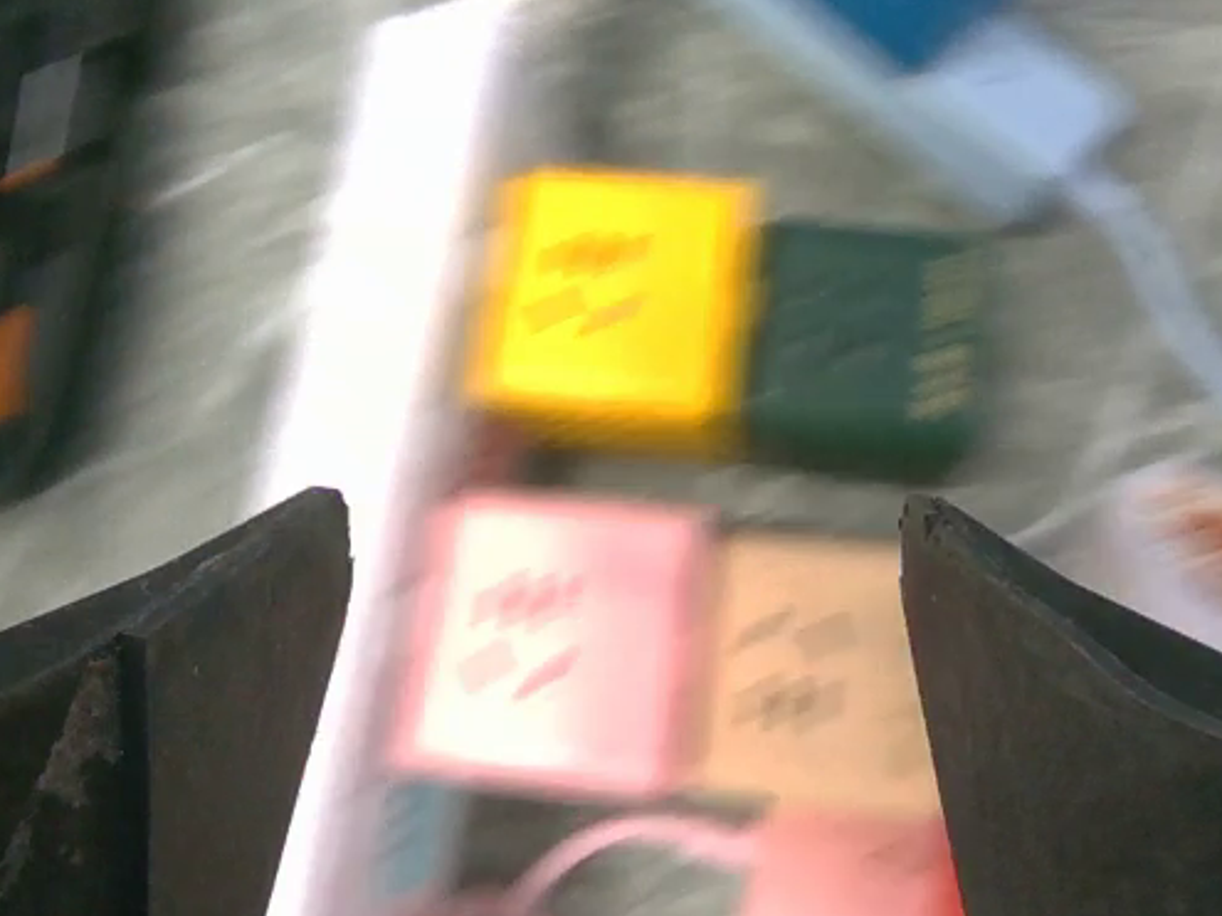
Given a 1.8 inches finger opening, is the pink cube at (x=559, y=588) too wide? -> Yep.
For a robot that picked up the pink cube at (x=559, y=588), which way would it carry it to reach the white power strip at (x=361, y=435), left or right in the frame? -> left
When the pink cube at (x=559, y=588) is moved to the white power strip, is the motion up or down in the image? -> up
